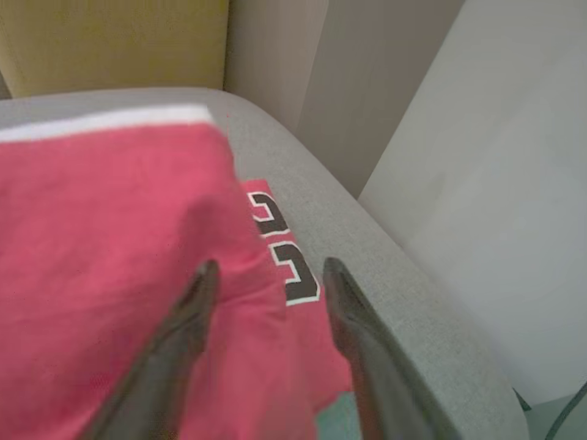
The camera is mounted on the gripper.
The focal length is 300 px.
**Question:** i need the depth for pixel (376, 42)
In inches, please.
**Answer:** 15.7

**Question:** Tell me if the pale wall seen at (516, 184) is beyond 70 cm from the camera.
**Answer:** No

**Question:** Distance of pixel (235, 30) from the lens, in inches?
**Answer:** 18.3

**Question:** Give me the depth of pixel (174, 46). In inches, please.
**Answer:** 16.3

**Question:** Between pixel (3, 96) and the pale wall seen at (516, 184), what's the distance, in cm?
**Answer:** 72.5

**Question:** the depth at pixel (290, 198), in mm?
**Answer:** 274

